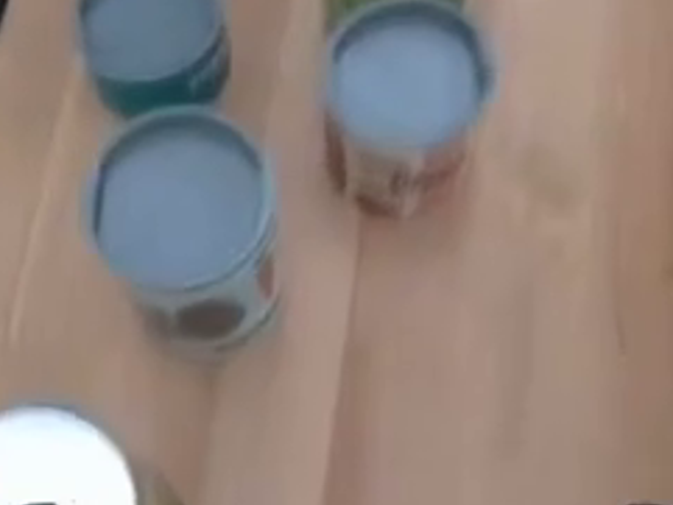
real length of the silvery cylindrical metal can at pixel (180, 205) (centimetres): 8.5
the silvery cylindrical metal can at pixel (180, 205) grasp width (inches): 2.3
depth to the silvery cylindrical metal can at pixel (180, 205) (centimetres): 30.2
